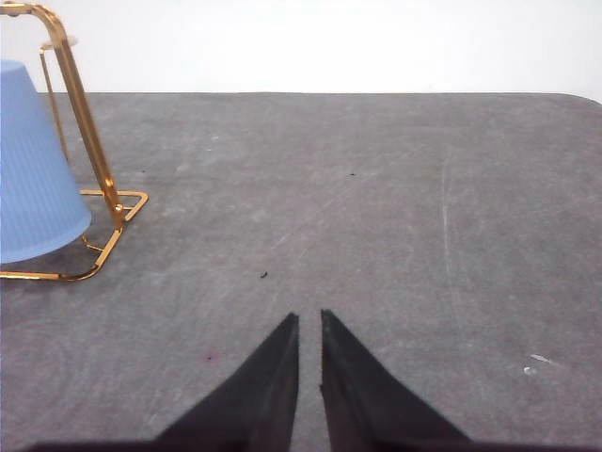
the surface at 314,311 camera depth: 28 cm
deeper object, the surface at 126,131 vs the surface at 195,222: the surface at 126,131
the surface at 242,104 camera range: 64 cm
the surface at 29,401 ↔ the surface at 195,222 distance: 18 cm
